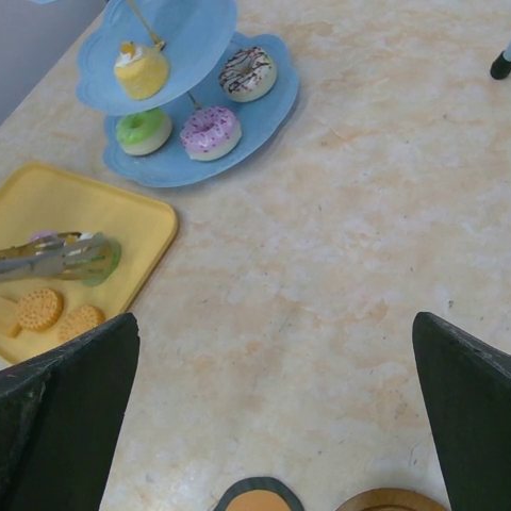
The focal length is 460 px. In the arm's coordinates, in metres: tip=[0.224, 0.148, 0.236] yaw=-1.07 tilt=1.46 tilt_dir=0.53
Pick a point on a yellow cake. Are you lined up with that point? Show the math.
Yellow cake: pixel (136, 69)
Where the gripper would land if lowered vertically: (373, 453)
Error right in the picture: about -0.178 m
Error up in the picture: about 0.343 m
Picture right, in the arm's axes = (cos(yaw), sin(yaw)) = (cos(-1.07), sin(-1.07)) = (0.480, -0.877)
Picture up, in the arm's axes = (-sin(yaw), cos(yaw)) = (0.877, 0.480)
Move = error right * picture right + error up * picture up = -0.178 * (0.480, -0.877) + 0.343 * (0.877, 0.480) = (0.215, 0.321) m
New position = tip + move = (0.224, 0.148) + (0.215, 0.321) = (0.439, 0.469) m
Distance to move = sqrt(0.215^2 + 0.321^2) = 0.386 m
Lined up (within 0.02 m)? 0.386 >= 0.02, so no
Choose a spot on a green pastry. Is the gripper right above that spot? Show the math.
Green pastry: pixel (108, 263)
Where the gripper would land if lowered vertically: (373, 453)
Error right in the picture: about -0.252 m
Error up in the picture: about 0.196 m
Picture right, in the arm's axes = (cos(yaw), sin(yaw)) = (cos(-1.07), sin(-1.07)) = (0.480, -0.877)
Picture up, in the arm's axes = (-sin(yaw), cos(yaw)) = (0.877, 0.480)
Move = error right * picture right + error up * picture up = -0.252 * (0.480, -0.877) + 0.196 * (0.877, 0.480) = (0.051, 0.315) m
New position = tip + move = (0.224, 0.148) + (0.051, 0.315) = (0.275, 0.463) m
Distance to move = sqrt(0.051^2 + 0.315^2) = 0.319 m
Lined up (within 0.02 m)? 0.319 >= 0.02, so no
